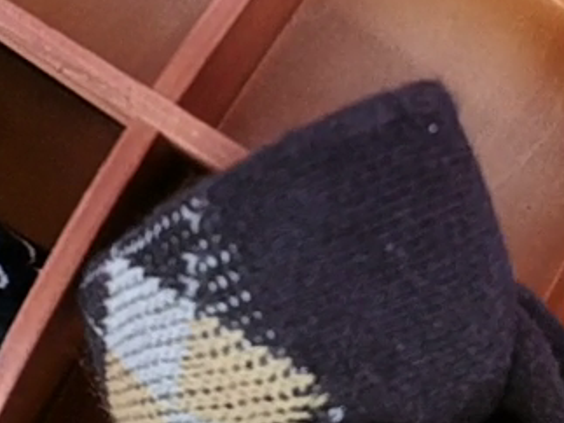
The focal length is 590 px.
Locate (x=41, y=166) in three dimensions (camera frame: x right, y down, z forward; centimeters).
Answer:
(-5.2, -0.9, 12.1)

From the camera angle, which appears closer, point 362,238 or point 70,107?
point 362,238

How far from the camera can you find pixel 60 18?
12.1 centimetres

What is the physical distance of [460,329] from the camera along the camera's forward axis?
60 millimetres

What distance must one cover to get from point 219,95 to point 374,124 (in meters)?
0.05

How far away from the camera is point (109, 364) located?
70 millimetres

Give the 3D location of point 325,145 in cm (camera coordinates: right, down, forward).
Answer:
(0.4, -0.7, 6.0)

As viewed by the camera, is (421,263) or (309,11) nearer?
(421,263)

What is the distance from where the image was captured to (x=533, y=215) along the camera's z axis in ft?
0.41

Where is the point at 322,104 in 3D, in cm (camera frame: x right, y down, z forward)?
(0.8, -2.3, 12.4)

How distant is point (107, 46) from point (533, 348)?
0.336 ft

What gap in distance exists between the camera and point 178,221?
2.44 inches

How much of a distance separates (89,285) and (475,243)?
1.78 inches

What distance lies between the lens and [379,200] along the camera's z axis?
6.0cm

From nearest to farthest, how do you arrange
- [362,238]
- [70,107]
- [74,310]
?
[362,238], [74,310], [70,107]

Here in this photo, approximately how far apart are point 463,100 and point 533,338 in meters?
0.07

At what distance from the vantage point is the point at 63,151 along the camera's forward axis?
0.12m

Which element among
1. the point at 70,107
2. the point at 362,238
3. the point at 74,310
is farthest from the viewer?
the point at 70,107

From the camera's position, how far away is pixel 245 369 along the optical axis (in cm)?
6.1

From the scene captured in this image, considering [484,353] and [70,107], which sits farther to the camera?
[70,107]

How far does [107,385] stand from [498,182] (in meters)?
0.09

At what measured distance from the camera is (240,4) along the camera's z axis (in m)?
0.08
